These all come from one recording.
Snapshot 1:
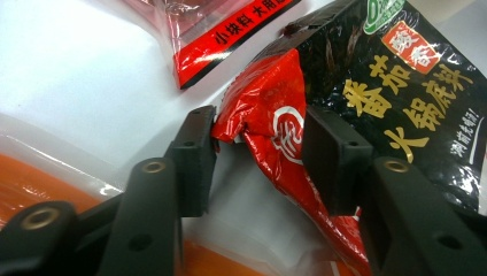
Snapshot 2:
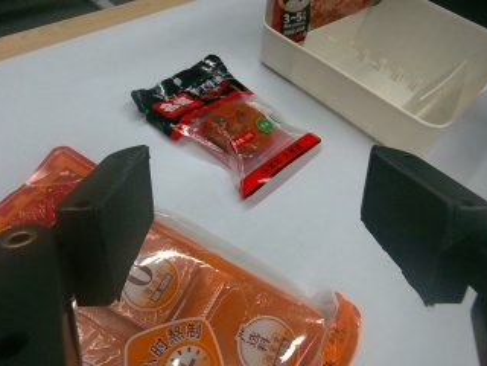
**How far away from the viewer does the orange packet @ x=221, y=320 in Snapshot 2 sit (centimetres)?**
19.5cm

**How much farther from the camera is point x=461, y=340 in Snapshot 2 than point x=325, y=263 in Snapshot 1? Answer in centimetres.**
12.6cm

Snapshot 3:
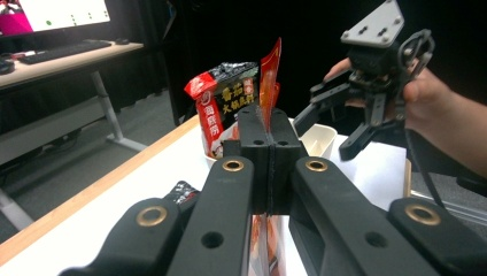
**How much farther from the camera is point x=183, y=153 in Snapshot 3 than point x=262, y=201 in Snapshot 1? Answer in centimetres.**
48.6cm

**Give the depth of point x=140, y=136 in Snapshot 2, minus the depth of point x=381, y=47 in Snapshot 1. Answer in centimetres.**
16.2cm

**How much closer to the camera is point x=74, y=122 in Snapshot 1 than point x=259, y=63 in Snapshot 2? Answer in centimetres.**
30.3cm

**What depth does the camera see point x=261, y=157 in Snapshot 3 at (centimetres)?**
8.8cm

